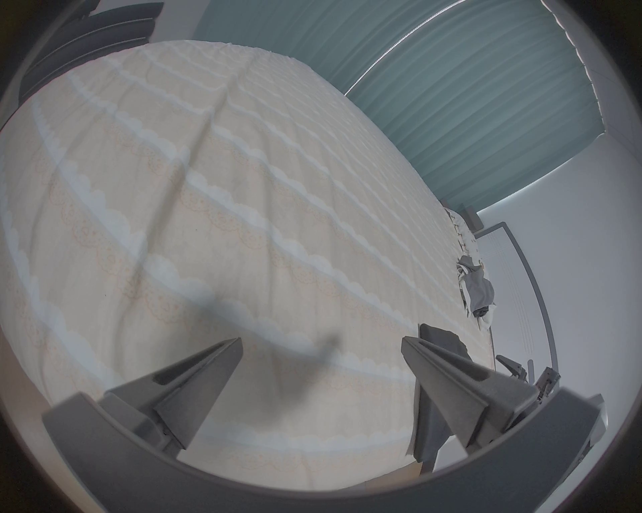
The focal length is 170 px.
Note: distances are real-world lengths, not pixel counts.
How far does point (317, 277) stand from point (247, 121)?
224 mm

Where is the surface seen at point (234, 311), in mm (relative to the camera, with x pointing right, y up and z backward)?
(-58, -37, -108)

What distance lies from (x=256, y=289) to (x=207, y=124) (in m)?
0.188

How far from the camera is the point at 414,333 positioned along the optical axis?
236 millimetres

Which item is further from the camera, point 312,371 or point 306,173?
point 306,173

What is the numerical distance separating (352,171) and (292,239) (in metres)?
0.230

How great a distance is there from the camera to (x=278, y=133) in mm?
216

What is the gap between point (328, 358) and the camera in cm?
13.6

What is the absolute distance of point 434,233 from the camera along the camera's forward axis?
57.5 cm

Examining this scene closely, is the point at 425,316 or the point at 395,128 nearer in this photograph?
the point at 425,316

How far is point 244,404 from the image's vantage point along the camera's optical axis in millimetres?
84

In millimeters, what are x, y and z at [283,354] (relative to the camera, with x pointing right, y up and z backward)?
(-26, -72, -115)

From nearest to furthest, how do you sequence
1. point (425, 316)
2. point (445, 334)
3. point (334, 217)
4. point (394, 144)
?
point (334, 217)
point (445, 334)
point (425, 316)
point (394, 144)

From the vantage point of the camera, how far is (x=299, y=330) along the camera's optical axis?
13.2 cm

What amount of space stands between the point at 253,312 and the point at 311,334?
5.2cm

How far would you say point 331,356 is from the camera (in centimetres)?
13.8

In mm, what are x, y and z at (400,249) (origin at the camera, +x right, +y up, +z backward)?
(152, 14, -309)

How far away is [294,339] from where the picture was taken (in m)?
0.126

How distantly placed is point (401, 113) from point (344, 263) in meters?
1.562

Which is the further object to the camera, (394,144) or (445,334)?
(394,144)

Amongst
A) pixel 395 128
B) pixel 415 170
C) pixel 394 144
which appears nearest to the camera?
pixel 415 170

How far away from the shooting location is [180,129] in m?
0.119

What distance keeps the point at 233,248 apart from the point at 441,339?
1.049 feet
